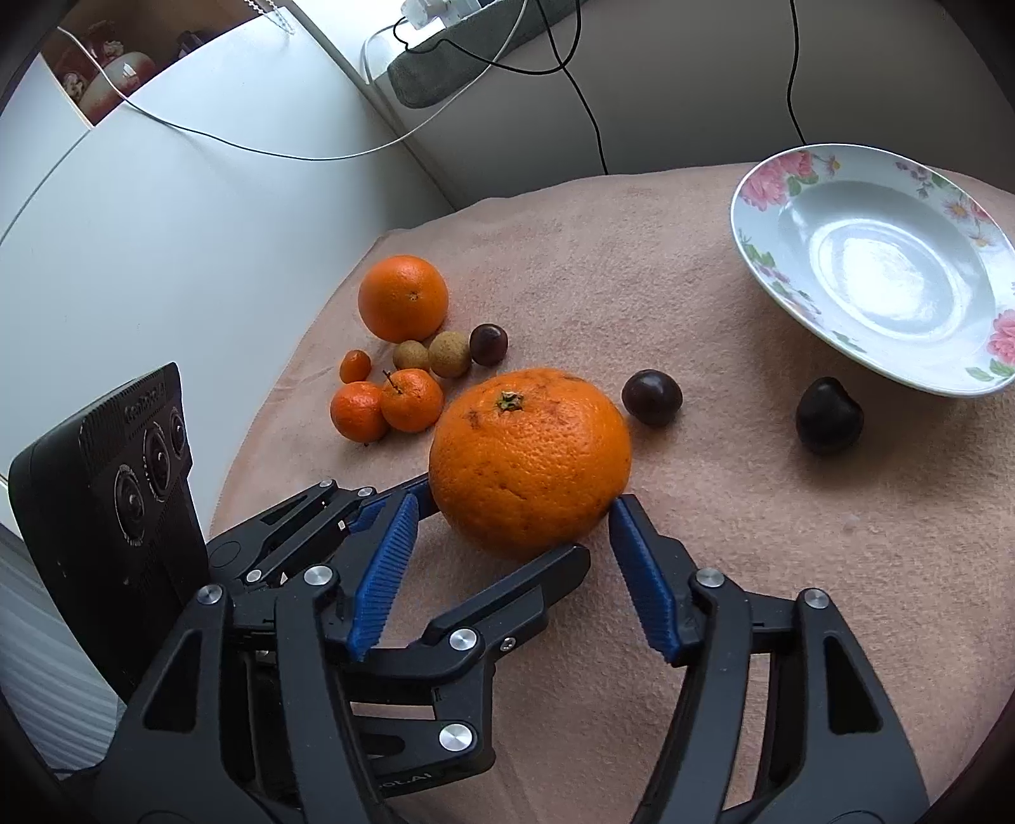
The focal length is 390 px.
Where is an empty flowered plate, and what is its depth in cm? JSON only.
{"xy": [762, 184], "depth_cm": 15.6}
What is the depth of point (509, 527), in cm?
11.0
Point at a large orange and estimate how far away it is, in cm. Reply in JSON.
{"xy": [530, 457], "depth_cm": 11.2}
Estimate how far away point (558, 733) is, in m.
0.102
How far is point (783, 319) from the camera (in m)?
0.146
